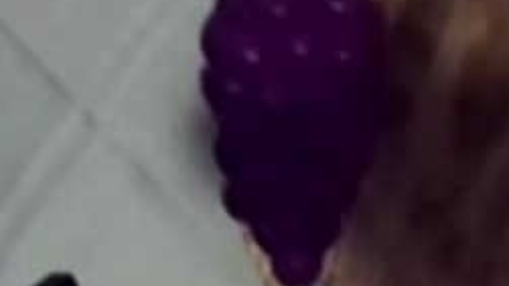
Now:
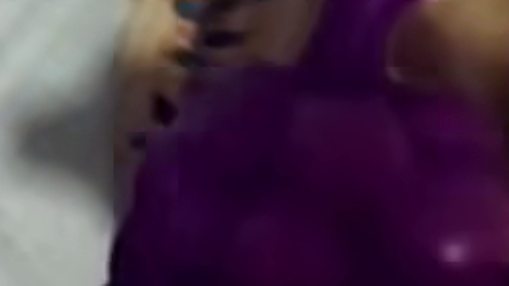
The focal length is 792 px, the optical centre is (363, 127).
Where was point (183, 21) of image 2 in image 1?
hidden
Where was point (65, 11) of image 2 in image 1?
[190, 5]
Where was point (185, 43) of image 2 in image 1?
hidden
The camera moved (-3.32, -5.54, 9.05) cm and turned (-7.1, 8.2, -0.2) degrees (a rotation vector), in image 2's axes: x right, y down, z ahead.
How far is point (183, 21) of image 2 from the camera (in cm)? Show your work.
Same point in image 1: hidden, so can't triangulate
Estimated depth ≈ 18.9 cm
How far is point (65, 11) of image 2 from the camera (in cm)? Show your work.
Same point in image 1: (190, 5)
Lens distortion: too large to triangulate
Estimated depth ≈ 19.6 cm
